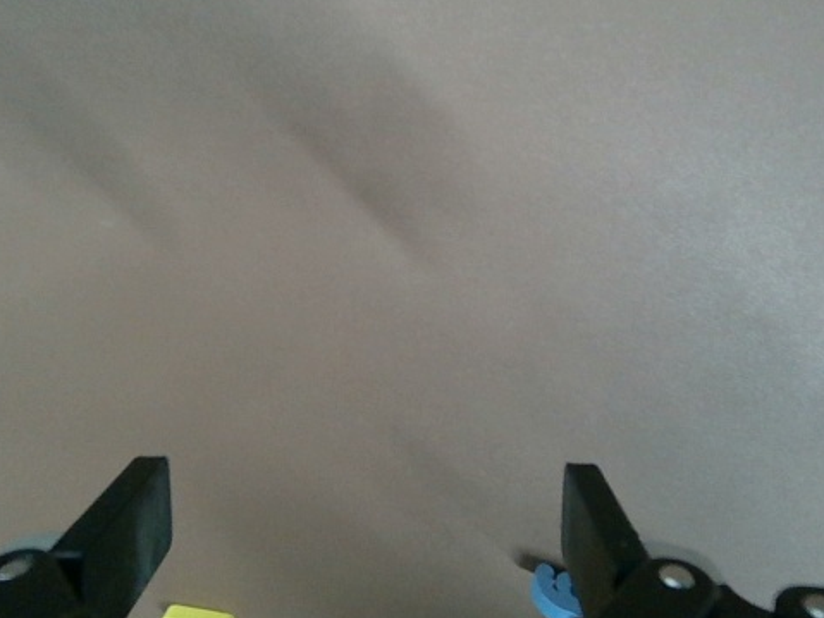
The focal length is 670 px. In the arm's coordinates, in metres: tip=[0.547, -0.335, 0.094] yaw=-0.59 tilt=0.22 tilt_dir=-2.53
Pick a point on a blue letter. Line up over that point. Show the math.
Blue letter: pixel (551, 593)
Spot straight below the gripper: (404, 326)
Gap right in the image ≈ 0.060 m
Gap up in the image ≈ -0.114 m
Image right, in the arm's axes = (cos(yaw), sin(yaw)) = (cos(-0.59), sin(-0.59)) = (0.831, -0.556)
Image up, in the arm's axes = (-sin(yaw), cos(yaw)) = (0.556, 0.831)
Move = gap right × image right + gap up × image up = 0.060 × (0.831, -0.556) + (-0.114) × (0.556, 0.831) = (-0.014, -0.128) m
Target = tip + move = (0.547, -0.335) + (-0.014, -0.128) = (0.533, -0.463) m
Length of the move = √((-0.014)² + (-0.128)²) = 0.129 m
Already lined up (within 0.02 m)? 0.129 ≥ 0.02, so no
